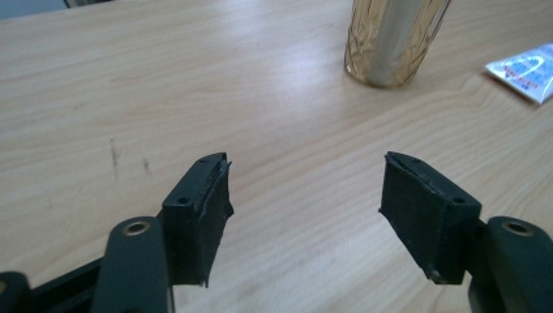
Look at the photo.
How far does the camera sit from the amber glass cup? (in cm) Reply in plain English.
The depth is 23.6 cm.
